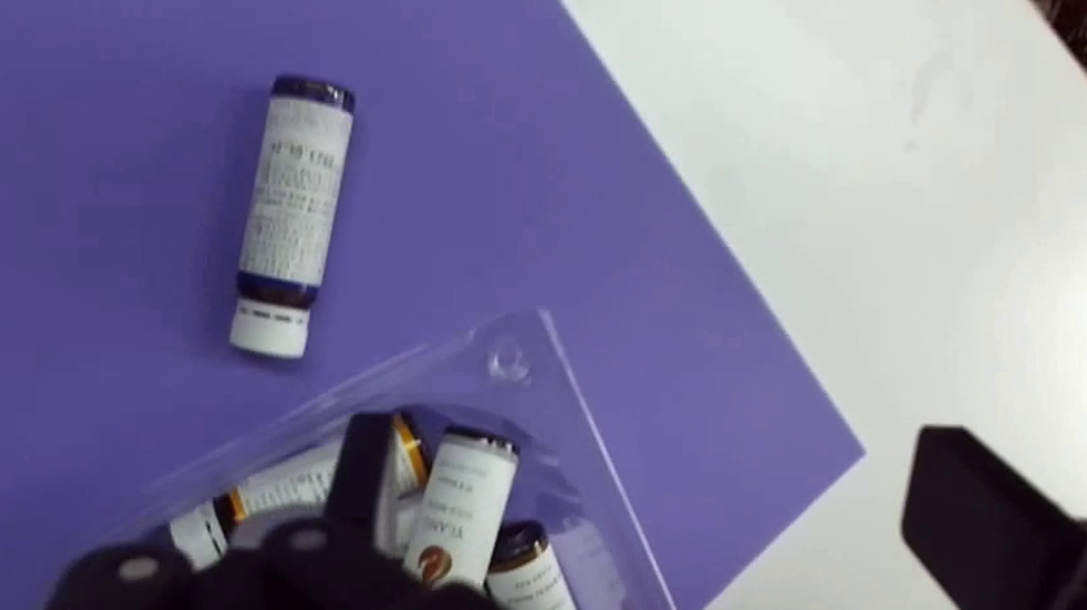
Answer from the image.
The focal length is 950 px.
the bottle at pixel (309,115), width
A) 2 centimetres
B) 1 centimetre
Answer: A) 2 centimetres
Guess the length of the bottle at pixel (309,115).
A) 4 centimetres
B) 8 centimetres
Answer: B) 8 centimetres
